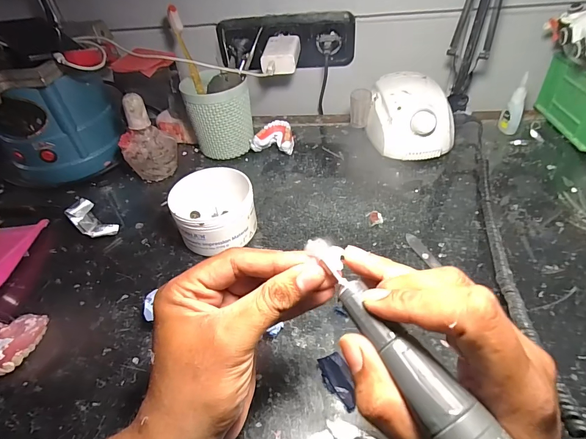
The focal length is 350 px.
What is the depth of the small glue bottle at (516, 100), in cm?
50.4
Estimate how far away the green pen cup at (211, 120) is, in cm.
52.7
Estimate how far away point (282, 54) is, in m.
0.527
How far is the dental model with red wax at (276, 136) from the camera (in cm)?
54.5
